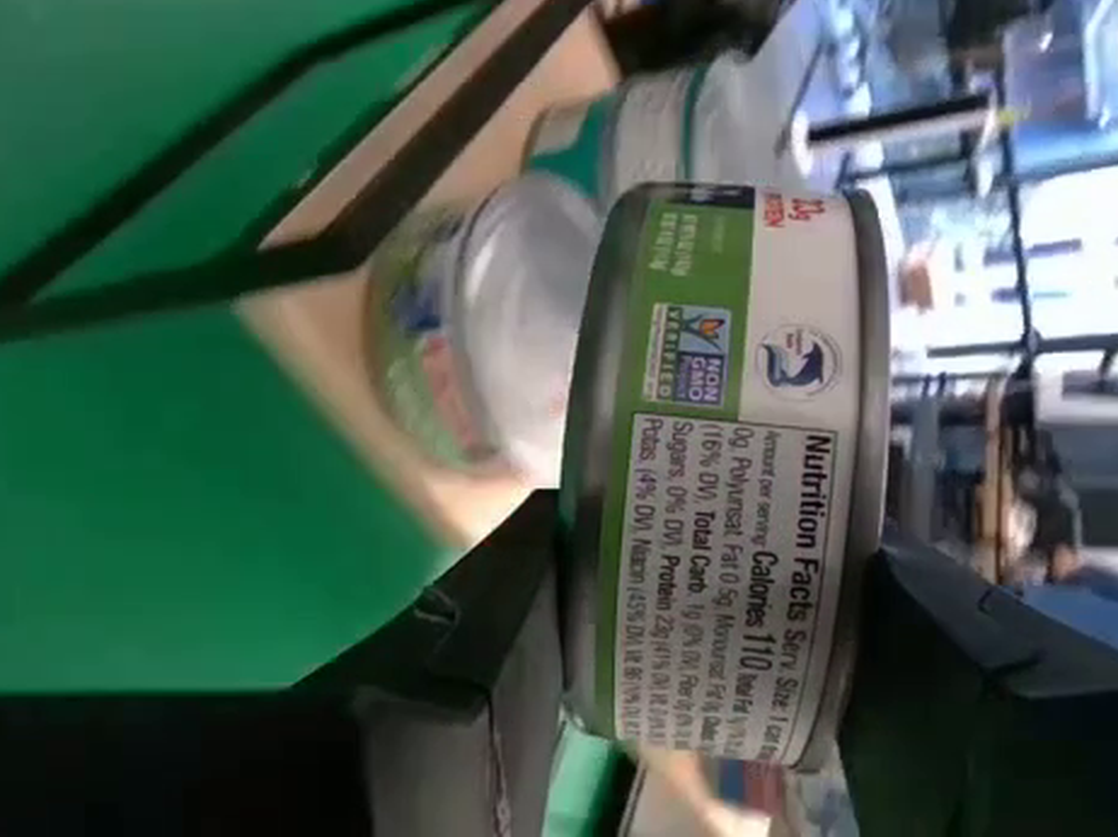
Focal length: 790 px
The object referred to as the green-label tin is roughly 7.1 cm long.
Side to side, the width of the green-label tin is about 3.2 cm.
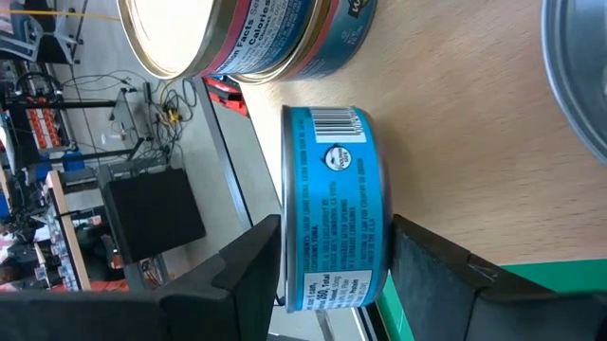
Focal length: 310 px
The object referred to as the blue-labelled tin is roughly 7.0 cm long.
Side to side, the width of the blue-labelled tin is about 3.4 cm.
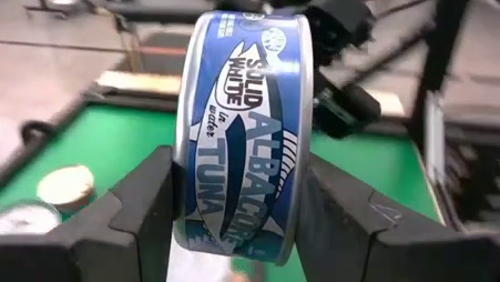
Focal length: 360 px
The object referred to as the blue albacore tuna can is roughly 6.7 cm long.
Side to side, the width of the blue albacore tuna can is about 3.3 cm.
